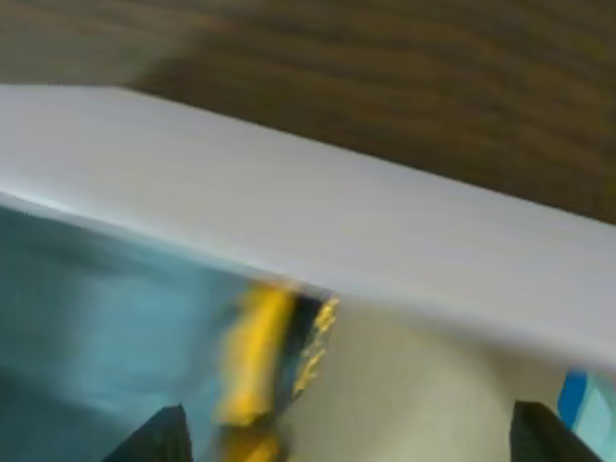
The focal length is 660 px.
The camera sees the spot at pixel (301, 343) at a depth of 0.167 m.
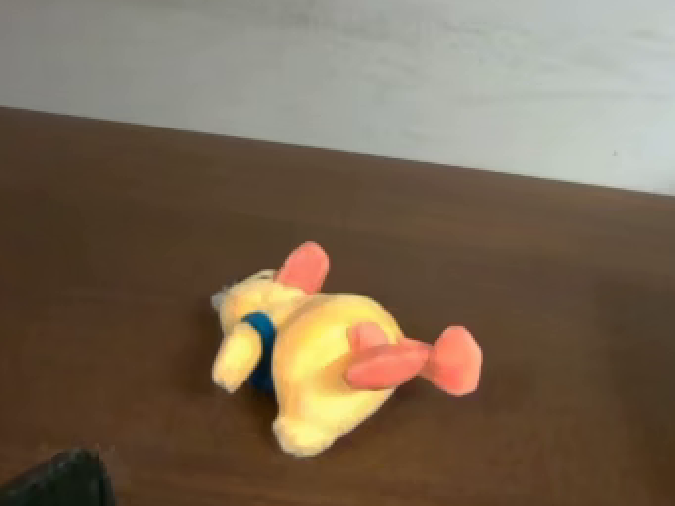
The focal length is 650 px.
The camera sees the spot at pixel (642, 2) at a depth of 0.514 m.
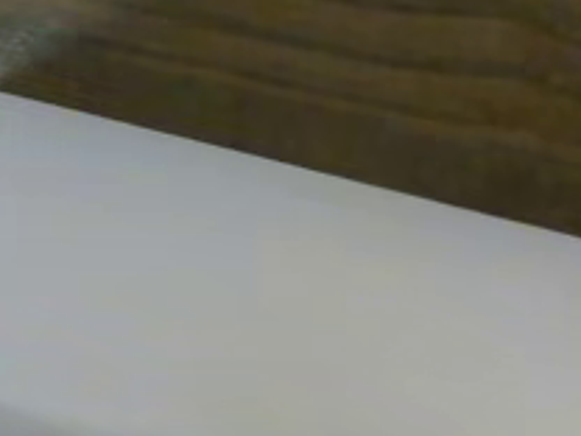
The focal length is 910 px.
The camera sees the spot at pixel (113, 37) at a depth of 0.145 m.
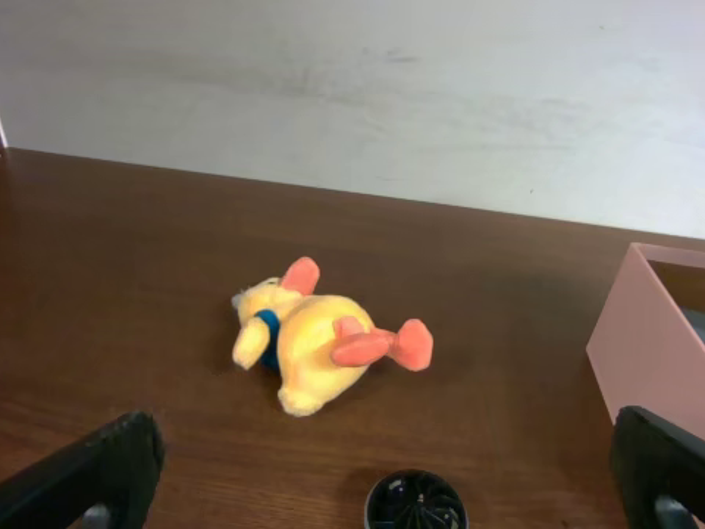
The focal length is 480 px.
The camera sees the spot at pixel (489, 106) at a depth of 0.546 m.
